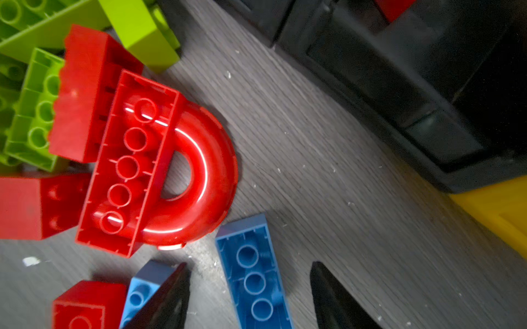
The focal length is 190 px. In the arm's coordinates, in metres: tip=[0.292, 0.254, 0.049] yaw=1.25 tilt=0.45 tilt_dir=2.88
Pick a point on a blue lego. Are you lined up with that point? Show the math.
Blue lego: pixel (252, 273)
Where the gripper would land: (251, 254)
Gap right in the image ≈ 0.000 m
Gap up in the image ≈ -0.010 m
Image right, in the arm's axes = (cos(yaw), sin(yaw)) = (cos(1.25), sin(1.25)) = (0.315, 0.949)
Image up, in the arm's axes = (-sin(yaw), cos(yaw)) = (-0.949, 0.315)
Move = gap right × image right + gap up × image up = 0.000 × (0.315, 0.949) + (-0.010) × (-0.949, 0.315) = (0.009, -0.003) m
New position = tip + move = (0.292, 0.254) + (0.009, -0.003) = (0.301, 0.251) m
Distance to move = √(0.009² + (-0.003)²) = 0.009 m
Lined up (within 0.02 m)? 0.009 < 0.02, so yes
